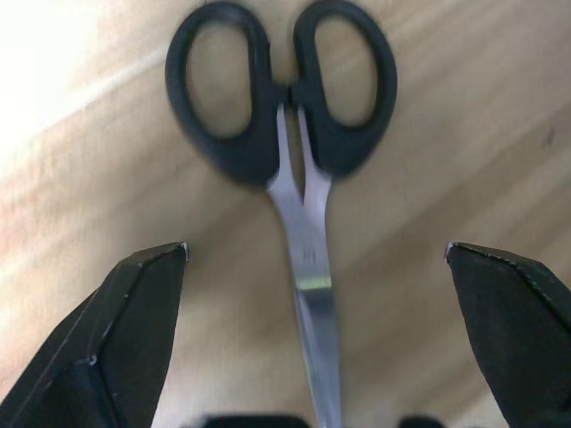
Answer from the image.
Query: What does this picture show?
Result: A pair of scissors with black handles lies on a light brown wood-grained surface, with dark gripper fingers at the left and right edges.
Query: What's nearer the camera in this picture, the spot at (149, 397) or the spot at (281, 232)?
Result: spot at (149, 397)
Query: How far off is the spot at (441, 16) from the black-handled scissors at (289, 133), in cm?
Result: 6.9
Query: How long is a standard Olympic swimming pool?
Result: A standard Olympic swimming pool is 50 metres long.
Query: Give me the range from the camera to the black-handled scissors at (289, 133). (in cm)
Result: 11.7
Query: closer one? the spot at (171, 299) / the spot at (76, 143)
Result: spot at (171, 299)
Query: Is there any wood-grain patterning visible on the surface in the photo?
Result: Yes, there is.
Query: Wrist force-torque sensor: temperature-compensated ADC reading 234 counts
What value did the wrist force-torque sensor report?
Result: The wrist force-torque sensor reported 234 counts.
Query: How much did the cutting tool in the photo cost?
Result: Can't tell from the photo.
